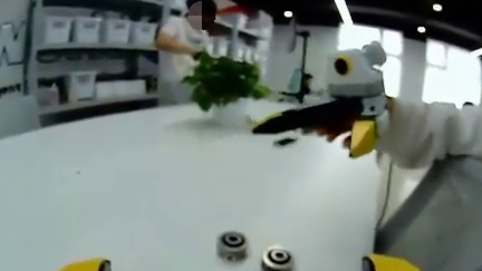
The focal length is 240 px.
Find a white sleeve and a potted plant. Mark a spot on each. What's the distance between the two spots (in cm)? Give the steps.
White sleeve: at (425, 133), depth ≈ 26.3 cm
Potted plant: at (222, 80), depth ≈ 88.6 cm
Difference across the image ≈ 40.4 cm
Depth difference = 88.6 − 26.3 = 62.3 cm
Straight-line distance = √(difference across the image² + depth difference²) = √(40.4² + 62.3²) = 74.3 cm
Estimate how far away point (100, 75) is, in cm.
245.0
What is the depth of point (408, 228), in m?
0.288
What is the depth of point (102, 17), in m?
2.100
